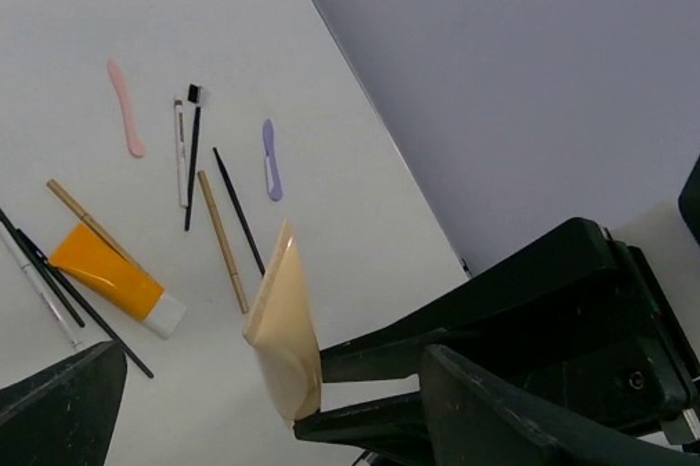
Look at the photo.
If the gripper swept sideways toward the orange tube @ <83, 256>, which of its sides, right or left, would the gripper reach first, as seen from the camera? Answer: right
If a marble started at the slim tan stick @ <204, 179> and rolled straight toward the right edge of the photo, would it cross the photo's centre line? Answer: yes
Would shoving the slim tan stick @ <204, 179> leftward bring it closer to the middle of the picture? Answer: no
